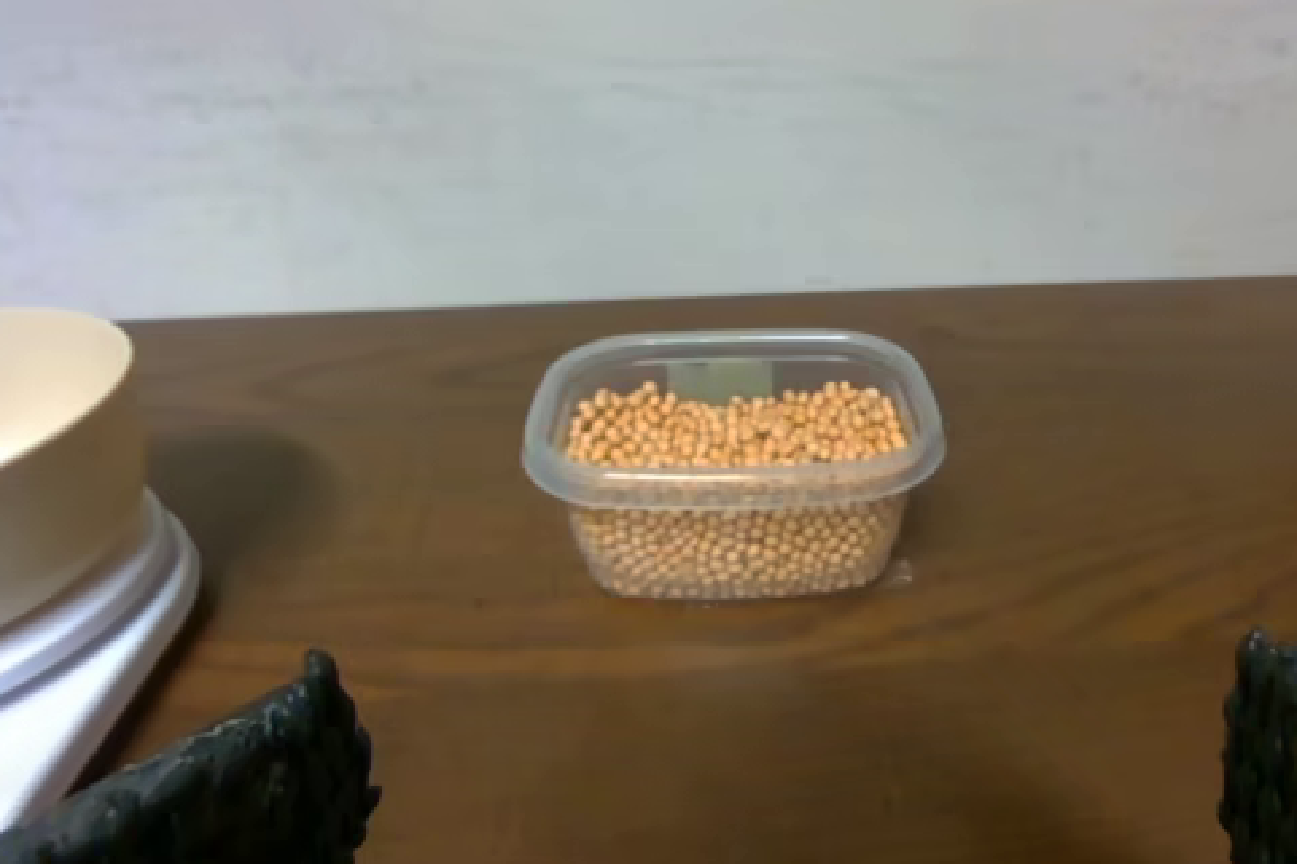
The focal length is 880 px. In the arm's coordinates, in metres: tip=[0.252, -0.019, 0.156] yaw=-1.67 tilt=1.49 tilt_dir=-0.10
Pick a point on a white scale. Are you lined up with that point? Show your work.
White scale: at (25, 693)
Where the gripper would land if lowered straight down: below the picture
Gap right in the picture ≈ -0.244 m
Gap up in the picture ≈ 0.137 m
Picture right, in the arm's axes = (cos(yaw), sin(yaw)) = (cos(-1.67), sin(-1.67)) = (-0.099, -0.995)
Picture up, in the arm's axes = (-sin(yaw), cos(yaw)) = (0.995, -0.099)
Move = gap right × picture right + gap up × picture up = -0.244 × (-0.099, -0.995) + 0.137 × (0.995, -0.099) = (0.160, 0.229) m
Goal = tip + move = (0.252, -0.019) + (0.160, 0.229) = (0.412, 0.210) m
Distance to move = √(0.160² + 0.229²) = 0.279 m
Lined up (within 0.02 m)? 0.279 ≥ 0.02, so no
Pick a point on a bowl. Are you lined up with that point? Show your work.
Bowl: at (49, 515)
Where the gripper would land if lowered straight down: below the picture
Gap right in the picture ≈ -0.229 m
Gap up in the picture ≈ 0.158 m
Picture right, in the arm's axes = (cos(yaw), sin(yaw)) = (cos(-1.67), sin(-1.67)) = (-0.099, -0.995)
Picture up, in the arm's axes = (-sin(yaw), cos(yaw)) = (0.995, -0.099)
Move = gap right × picture right + gap up × picture up = -0.229 × (-0.099, -0.995) + 0.158 × (0.995, -0.099) = (0.180, 0.212) m
Goal = tip + move = (0.252, -0.019) + (0.180, 0.212) = (0.432, 0.193) m
Distance to move = √(0.180² + 0.212²) = 0.278 m
Lined up (within 0.02 m)? 0.278 ≥ 0.02, so no
